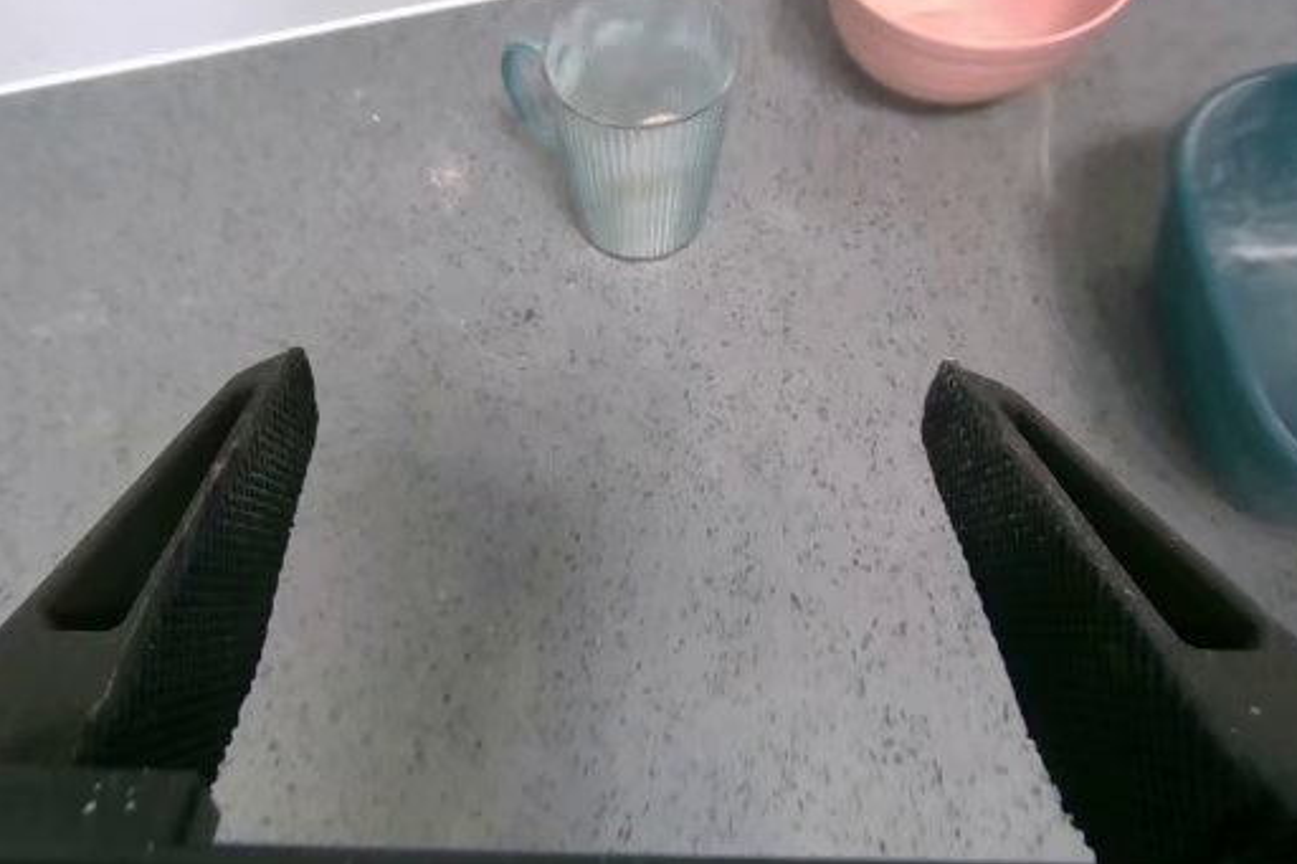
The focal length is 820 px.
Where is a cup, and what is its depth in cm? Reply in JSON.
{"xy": [621, 89], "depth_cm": 38.0}
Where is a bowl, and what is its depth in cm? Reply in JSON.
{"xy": [1262, 259], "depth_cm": 38.7}
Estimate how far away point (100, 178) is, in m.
0.494
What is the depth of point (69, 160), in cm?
50.3
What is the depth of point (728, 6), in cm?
49.6
